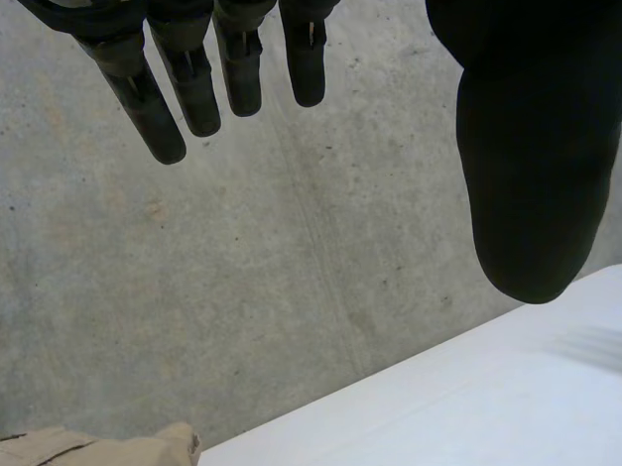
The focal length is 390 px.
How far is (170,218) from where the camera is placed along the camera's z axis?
651 mm

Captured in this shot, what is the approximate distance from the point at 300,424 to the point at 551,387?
0.368 m

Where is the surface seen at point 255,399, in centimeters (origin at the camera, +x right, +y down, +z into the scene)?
(-9.6, 28.7, 66.8)

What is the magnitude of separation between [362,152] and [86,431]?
661 millimetres

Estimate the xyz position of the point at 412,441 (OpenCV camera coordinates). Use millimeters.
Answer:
(126, 260, 478)

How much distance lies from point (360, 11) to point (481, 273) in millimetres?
574

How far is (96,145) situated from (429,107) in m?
0.614

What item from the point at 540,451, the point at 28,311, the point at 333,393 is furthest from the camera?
the point at 333,393

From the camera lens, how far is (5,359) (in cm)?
58.4

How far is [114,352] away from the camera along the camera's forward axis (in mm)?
619

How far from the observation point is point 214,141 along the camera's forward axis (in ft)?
2.216

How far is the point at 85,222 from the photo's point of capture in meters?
0.620

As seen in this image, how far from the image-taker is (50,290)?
1.978ft

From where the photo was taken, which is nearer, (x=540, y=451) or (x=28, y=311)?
(x=540, y=451)

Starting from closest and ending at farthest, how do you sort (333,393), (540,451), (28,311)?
(540,451) < (28,311) < (333,393)

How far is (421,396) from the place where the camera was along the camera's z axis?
0.579m

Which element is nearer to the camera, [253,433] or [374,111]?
[253,433]

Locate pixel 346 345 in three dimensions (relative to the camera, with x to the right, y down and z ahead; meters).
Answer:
(0.066, 0.207, 0.713)

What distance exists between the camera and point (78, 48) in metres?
0.633

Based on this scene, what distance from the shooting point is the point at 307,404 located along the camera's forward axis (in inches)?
27.05

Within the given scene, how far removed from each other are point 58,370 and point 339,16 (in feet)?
2.579

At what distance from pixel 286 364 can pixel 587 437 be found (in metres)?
0.440
